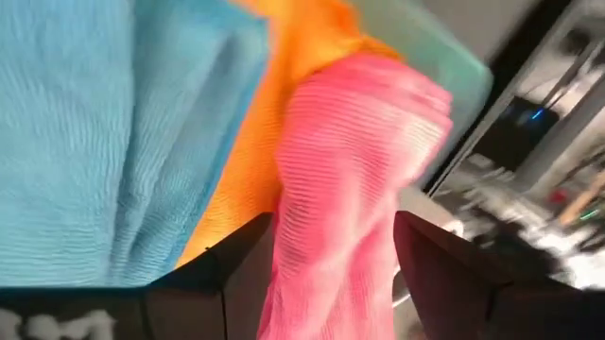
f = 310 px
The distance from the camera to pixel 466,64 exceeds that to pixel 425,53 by 4 centimetres.
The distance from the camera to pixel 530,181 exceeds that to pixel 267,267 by 190 centimetres.
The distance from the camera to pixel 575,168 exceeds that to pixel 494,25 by 176 centimetres.
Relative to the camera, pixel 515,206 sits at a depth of 209 centimetres.
